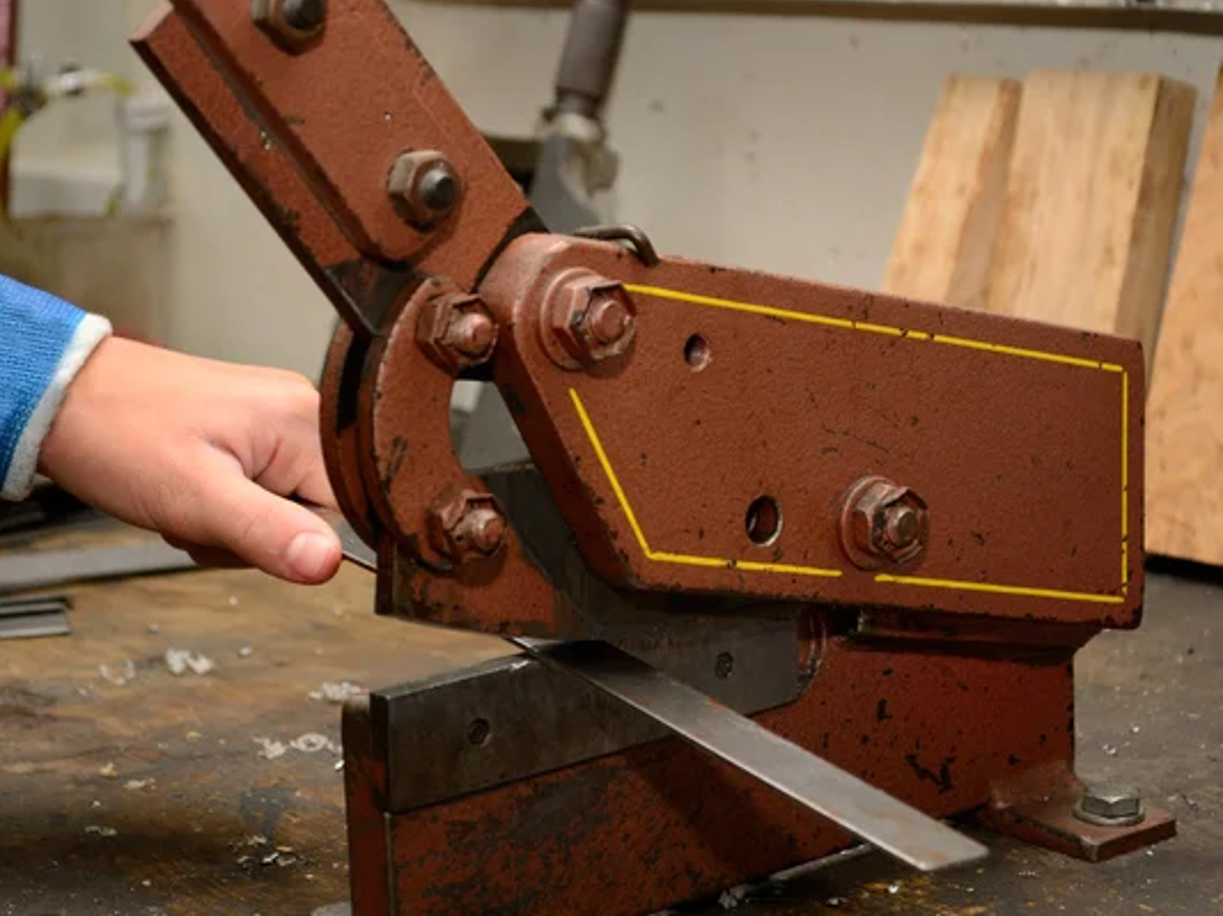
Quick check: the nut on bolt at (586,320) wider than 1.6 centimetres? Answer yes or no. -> Yes.
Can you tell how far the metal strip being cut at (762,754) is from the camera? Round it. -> Somewhere near 97 centimetres.
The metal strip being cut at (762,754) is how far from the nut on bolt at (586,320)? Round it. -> I'd say 18 centimetres.
